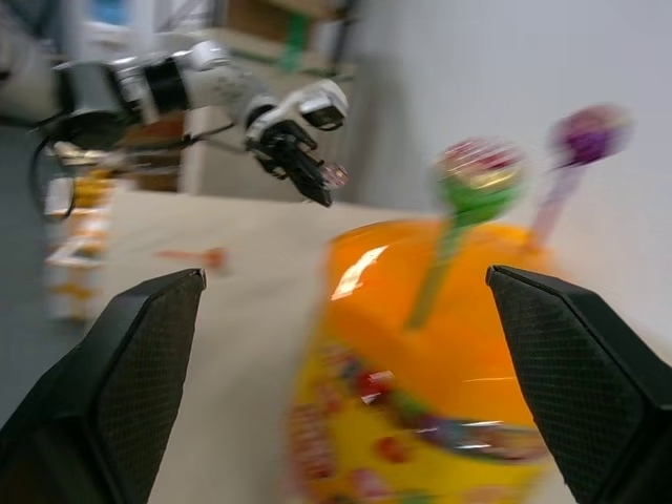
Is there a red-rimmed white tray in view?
no
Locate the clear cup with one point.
clear cup not visible
